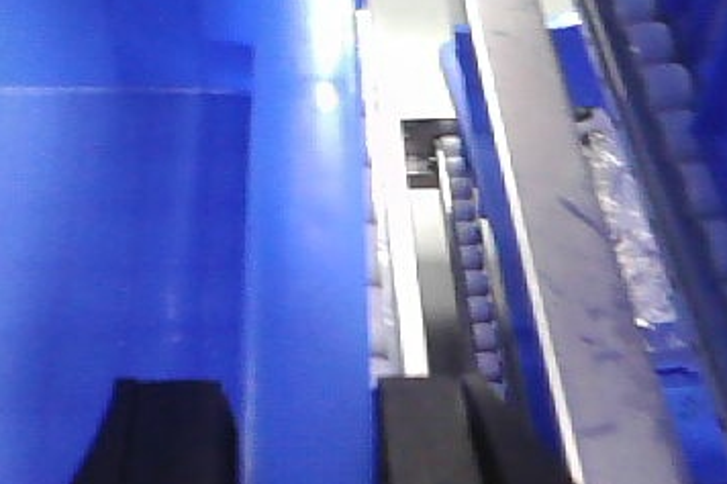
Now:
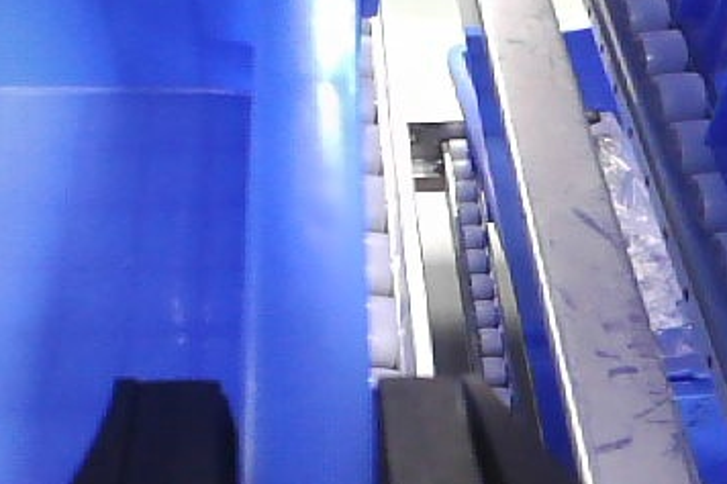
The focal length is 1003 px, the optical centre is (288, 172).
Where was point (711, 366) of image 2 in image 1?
[699, 357]
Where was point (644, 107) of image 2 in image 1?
[630, 98]
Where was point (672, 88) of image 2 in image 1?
[658, 80]
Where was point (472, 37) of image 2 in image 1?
[461, 34]
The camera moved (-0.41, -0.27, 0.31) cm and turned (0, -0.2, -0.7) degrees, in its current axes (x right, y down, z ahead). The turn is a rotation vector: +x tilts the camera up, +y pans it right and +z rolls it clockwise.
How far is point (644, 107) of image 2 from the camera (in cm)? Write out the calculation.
In image 1: (630, 98)
Lens distortion: small
Without the rotation = (630, 98) rotated by (0, 0.2, 0.7) degrees = (635, 102)
Shift in x = 635 - 644 = -9 px, too small to triangulate
Estimated depth ≈ 51.6 cm
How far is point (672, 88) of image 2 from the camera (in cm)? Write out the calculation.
In image 1: (658, 80)
Lens distortion: small
Without the rotation = (658, 80) rotated by (0, 0.2, 0.7) degrees = (663, 84)
Shift in x = 663 - 672 = -9 px, too small to triangulate
Estimated depth ≈ 51.2 cm
